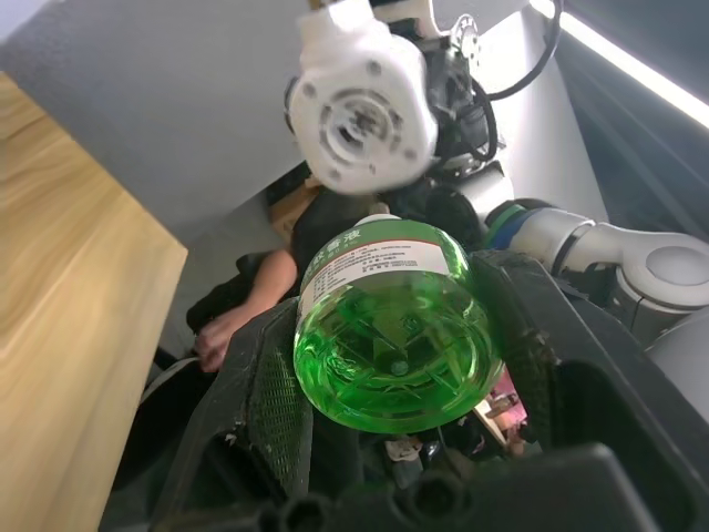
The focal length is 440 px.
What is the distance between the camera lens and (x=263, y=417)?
0.07 meters

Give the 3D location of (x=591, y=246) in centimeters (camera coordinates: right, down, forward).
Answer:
(16.3, -1.6, 29.9)

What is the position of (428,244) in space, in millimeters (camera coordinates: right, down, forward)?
(16, -5, 94)

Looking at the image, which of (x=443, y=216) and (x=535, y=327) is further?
(x=443, y=216)

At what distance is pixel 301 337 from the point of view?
85 millimetres

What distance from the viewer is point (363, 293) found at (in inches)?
3.33

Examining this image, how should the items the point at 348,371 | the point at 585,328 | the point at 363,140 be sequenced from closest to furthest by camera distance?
the point at 585,328 < the point at 348,371 < the point at 363,140

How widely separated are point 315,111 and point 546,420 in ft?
0.44

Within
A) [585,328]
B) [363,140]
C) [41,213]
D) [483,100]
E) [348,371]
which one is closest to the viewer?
[585,328]

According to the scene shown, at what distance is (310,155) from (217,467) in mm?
133

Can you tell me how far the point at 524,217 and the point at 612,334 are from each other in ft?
0.92

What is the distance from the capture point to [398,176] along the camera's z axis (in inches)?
6.95

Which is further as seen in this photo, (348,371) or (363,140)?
(363,140)

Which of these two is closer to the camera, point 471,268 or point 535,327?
point 535,327

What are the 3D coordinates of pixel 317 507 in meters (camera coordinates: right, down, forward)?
(-0.005, 0.032, 0.059)

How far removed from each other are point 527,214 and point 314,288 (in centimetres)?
27.7

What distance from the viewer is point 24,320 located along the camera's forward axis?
28.9 centimetres

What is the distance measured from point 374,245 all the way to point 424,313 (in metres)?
0.02

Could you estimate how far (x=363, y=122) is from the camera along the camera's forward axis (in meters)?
0.16

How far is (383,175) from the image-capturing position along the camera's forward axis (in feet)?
0.57

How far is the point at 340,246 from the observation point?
3.98 inches

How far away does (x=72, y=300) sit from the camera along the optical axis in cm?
33.4

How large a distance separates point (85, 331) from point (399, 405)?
0.32m
